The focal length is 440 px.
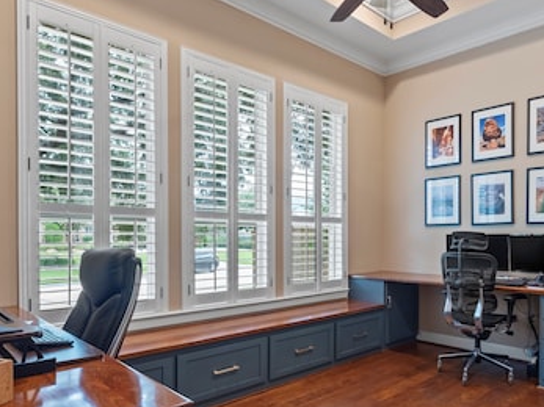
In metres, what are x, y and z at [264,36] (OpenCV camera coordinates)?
(-0.04, -1.50, 4.15)

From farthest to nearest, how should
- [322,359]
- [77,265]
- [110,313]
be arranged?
[322,359] → [77,265] → [110,313]

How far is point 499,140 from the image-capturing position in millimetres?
4068

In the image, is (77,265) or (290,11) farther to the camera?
(290,11)

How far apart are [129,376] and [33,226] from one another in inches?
73.2

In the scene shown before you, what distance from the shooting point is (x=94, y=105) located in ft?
10.3

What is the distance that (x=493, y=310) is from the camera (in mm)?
3480

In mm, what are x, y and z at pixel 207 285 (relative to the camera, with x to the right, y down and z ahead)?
(-491, 670, 3608)

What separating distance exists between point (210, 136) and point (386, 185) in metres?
2.40

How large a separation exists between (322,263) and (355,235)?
0.60 meters

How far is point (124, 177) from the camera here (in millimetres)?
3262

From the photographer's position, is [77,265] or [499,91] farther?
[499,91]

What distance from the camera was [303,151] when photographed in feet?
14.3

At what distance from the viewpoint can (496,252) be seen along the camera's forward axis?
12.4 ft

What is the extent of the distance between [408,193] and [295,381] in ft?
8.25

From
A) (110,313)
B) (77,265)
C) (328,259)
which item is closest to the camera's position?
(110,313)

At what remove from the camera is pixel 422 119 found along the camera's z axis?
4.83 meters

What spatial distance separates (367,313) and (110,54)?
3036 millimetres

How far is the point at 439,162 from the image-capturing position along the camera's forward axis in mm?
4585

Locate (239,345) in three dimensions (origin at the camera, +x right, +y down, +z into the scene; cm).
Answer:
(-22, 104, 322)

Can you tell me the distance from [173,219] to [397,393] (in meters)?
2.14

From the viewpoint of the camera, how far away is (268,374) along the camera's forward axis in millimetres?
3363
